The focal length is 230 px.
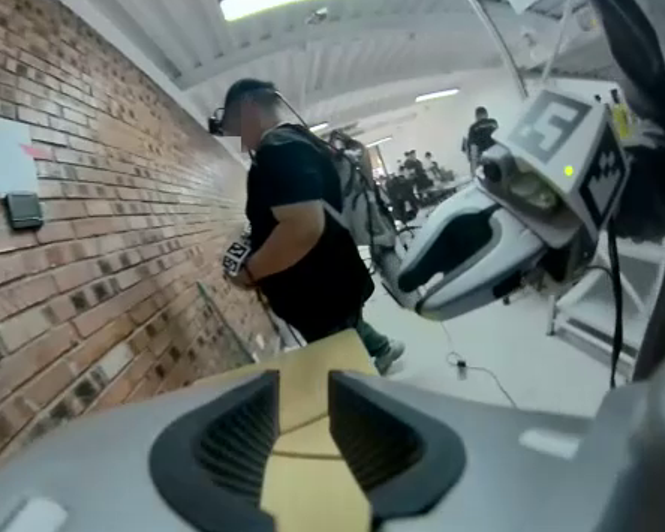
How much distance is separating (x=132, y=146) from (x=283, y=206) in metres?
0.931

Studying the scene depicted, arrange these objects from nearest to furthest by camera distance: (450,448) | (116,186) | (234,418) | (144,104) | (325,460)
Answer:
(450,448)
(234,418)
(325,460)
(116,186)
(144,104)

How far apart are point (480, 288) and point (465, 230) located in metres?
0.063

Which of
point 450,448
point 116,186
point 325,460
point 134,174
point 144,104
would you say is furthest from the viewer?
point 144,104

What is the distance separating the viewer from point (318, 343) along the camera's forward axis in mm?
721

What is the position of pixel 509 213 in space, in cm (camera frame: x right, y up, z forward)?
(14.4, 4.2, 15.9)

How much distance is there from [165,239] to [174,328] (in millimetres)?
439

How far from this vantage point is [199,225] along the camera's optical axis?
1340 millimetres

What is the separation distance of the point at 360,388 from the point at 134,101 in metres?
1.723

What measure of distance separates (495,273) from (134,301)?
853 millimetres

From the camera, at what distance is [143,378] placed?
47.0 centimetres

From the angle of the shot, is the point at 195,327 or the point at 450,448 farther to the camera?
the point at 195,327

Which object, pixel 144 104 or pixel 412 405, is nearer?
pixel 412 405

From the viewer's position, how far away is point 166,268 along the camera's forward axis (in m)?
0.813

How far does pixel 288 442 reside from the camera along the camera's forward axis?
15.63 inches

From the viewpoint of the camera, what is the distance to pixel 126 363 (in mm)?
436

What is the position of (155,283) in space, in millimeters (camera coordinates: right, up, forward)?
(-664, -69, 698)

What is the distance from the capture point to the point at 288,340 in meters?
2.201

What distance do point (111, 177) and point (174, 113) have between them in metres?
1.442

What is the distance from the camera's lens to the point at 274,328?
216.5cm

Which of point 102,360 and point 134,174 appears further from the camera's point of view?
point 134,174

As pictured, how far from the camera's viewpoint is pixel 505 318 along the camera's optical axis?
1.364 meters

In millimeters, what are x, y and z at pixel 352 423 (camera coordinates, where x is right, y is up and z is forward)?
(11, -74, 95)
